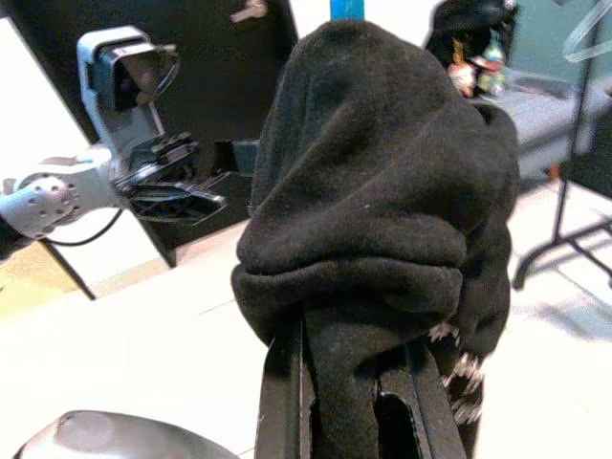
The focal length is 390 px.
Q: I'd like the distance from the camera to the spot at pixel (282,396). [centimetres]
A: 6.6 centimetres.
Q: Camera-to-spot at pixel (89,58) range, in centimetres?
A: 23.9 centimetres.
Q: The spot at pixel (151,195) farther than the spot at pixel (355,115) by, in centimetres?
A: 16.7 centimetres.
